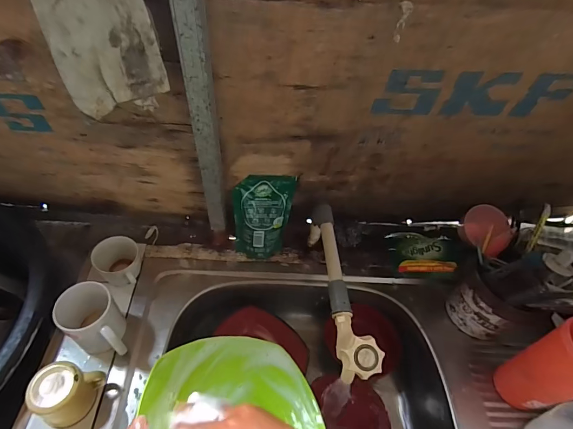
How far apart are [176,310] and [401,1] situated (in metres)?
0.568

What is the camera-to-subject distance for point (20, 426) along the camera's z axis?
45.0 cm

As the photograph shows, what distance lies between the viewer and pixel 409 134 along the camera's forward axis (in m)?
0.534

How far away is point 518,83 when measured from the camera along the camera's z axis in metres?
0.470

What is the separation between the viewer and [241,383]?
1.465 ft

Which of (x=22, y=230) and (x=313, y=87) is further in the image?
(x=22, y=230)

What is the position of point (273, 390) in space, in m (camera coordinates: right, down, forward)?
(-0.019, 0.236, 0.445)

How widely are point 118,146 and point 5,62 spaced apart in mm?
176

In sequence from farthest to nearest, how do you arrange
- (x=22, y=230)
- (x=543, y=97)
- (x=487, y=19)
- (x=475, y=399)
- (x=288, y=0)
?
(x=22, y=230) → (x=475, y=399) → (x=543, y=97) → (x=487, y=19) → (x=288, y=0)

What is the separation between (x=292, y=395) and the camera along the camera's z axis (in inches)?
17.32

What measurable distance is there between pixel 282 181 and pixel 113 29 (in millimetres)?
350

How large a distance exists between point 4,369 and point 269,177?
1.627 ft

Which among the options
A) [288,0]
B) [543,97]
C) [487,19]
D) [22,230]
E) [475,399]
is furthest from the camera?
[22,230]

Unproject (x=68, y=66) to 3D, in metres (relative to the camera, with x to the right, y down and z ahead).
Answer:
(-0.223, -0.152, 0.323)

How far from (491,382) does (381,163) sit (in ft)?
1.358

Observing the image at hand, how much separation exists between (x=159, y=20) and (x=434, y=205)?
0.618 meters

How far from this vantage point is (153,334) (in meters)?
0.560

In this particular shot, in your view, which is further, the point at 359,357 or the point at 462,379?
the point at 462,379

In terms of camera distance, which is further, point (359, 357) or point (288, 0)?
point (359, 357)

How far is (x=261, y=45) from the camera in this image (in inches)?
15.79

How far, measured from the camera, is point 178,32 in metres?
0.354

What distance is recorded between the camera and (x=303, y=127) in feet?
1.668

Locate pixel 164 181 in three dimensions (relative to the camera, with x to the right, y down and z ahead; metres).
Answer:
(-0.232, -0.063, 0.611)
